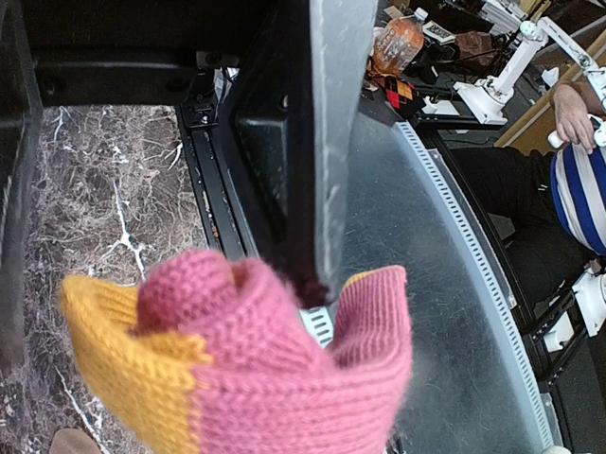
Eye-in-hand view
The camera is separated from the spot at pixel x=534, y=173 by 0.823 meters.
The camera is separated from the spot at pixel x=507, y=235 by 0.835 meters.
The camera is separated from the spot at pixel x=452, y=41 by 2.424 meters.
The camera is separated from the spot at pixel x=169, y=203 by 0.445 meters.
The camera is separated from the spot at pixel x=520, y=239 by 0.780 meters.
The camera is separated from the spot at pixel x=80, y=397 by 0.295 meters.
